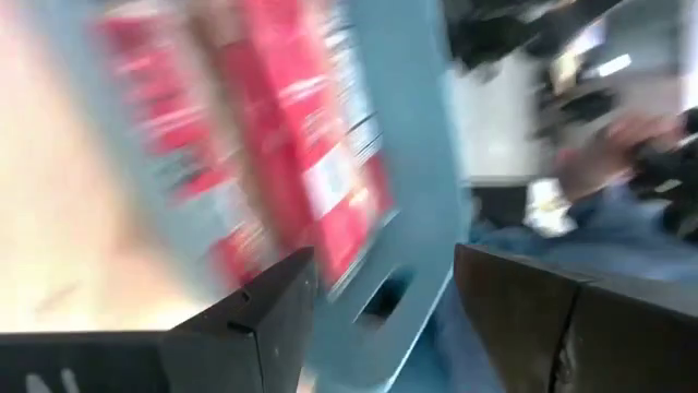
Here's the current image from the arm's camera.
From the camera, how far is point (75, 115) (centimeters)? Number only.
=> 18.1
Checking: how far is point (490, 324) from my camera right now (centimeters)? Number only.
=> 8.3
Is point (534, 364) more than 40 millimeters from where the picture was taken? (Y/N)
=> Y
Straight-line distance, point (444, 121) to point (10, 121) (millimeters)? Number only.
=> 248
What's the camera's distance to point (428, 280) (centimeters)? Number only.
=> 25.7
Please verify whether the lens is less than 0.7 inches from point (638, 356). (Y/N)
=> N
